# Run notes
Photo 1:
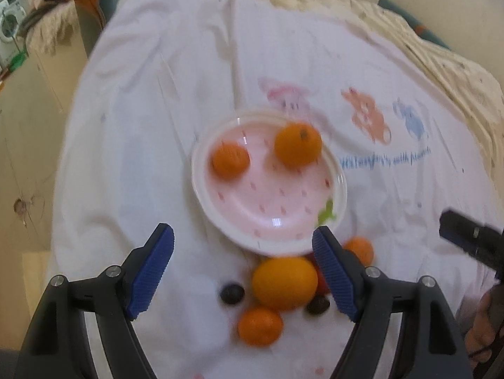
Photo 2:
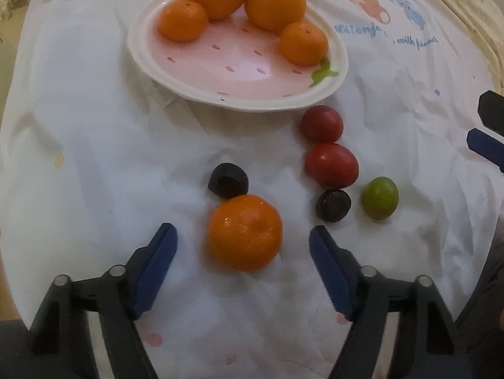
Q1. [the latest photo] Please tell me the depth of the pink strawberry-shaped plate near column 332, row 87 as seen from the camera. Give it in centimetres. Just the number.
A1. 14.8

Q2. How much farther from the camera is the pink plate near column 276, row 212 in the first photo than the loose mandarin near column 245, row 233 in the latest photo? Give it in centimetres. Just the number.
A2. 14.9

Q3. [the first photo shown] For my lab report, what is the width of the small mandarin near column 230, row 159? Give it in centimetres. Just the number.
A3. 4.7

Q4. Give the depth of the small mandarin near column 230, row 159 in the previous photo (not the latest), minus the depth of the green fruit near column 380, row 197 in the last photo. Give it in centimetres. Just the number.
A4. 10.4

